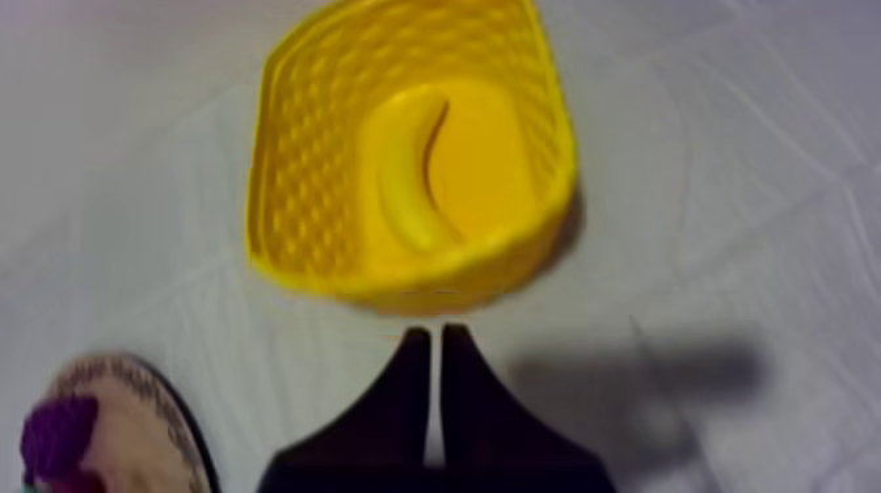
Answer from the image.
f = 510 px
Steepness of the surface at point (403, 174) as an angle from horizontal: 6 deg
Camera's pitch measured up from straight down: 28 deg
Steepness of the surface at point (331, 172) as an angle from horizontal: 72 deg
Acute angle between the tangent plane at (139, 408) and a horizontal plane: 10 deg
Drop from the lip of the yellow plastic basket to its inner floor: 0.107 metres
